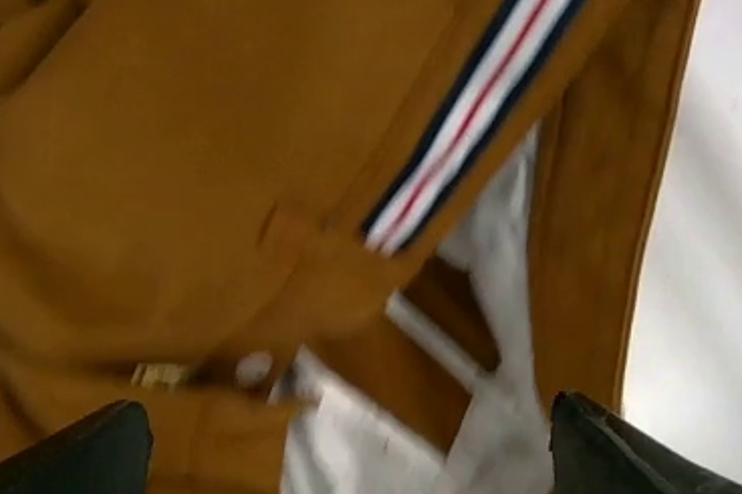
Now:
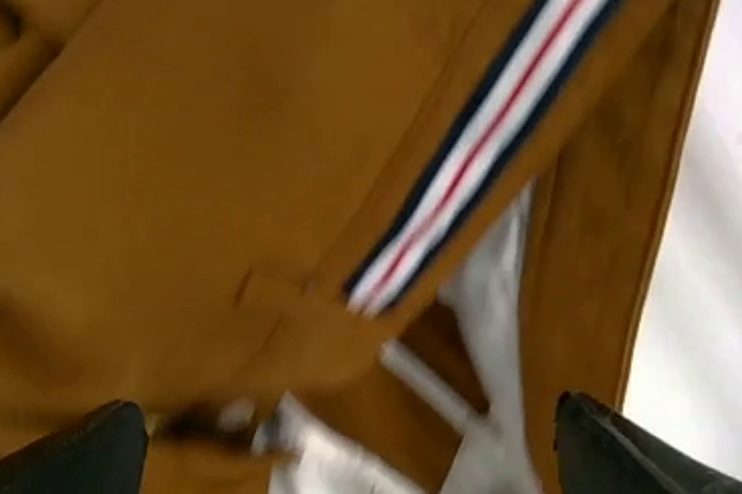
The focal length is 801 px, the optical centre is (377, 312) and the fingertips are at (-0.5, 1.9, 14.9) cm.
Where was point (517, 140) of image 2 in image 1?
[525, 79]
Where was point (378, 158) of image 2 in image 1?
[394, 97]
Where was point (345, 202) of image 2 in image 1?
[364, 140]
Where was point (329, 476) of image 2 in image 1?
[344, 429]
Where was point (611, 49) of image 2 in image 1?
out of view
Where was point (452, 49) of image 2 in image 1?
out of view
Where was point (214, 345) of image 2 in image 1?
[235, 291]
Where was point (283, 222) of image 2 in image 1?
[304, 160]
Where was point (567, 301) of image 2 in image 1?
[574, 242]
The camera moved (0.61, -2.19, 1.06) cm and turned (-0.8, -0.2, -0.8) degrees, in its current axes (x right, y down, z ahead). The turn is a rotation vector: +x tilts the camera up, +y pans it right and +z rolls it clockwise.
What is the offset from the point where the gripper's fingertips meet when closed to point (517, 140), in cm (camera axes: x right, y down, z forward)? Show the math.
Same point in image 1: (525, 79)
Lens distortion: small
Corrected for the turn = (525, 79) rotated by (0.8, 0.2, 0.8) degrees = (532, 69)
Parallax in y = 69 - 140 = -71 px
Pixels from centre = 69 - 312 = -243 px
Depth = (focal length * move down - pixels from centre * move ahead) / parallax = (801 * (-2.19) - (-243) * 1.06) / (-71) = (-1754.19 - (-257.58)) / (-71) = -1496.61 / (-71) = 21.1 cm
Right of the camera = (x - centre x) * depth / focal length = (517 - 377) * 21.1 / 801 = 3.7 cm
Down from the camera = (y - centre y) * depth / focal length = (140 - 312) * 21.1 / 801 = -4.5 cm
From the fingertips = (right, down, depth) - fingertips = (3.7, -4.5, 21.1) - (-0.5, 1.9, 14.9) = (4.2, -6.4, 6.2) cm
If I closed now, would that point be between the fingertips? no
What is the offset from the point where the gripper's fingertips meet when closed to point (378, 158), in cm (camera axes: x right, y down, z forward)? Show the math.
Same point in image 1: (394, 97)
Lens distortion: small
Corrected for the turn = (394, 97) rotated by (0.8, 0.2, 0.8) degrees = (400, 85)
Parallax in y = 85 - 158 = -73 px
Pixels from centre = 85 - 312 = -227 px
Depth = (focal length * move down - pixels from centre * move ahead) / parallax = (801 * (-2.19) - (-227) * 1.06) / (-73) = (-1754.19 - (-240.62)) / (-73) = -1513.57 / (-73) = 20.7 cm
Right of the camera = (x - centre x) * depth / focal length = (378 - 377) * 20.7 / 801 = 0.0 cm
Down from the camera = (y - centre y) * depth / focal length = (158 - 312) * 20.7 / 801 = -4.0 cm
From the fingertips = (right, down, depth) - fingertips = (0.0, -4.0, 20.7) - (-0.5, 1.9, 14.9) = (0.5, -5.9, 5.8) cm
If I closed now, would that point be between the fingertips? no
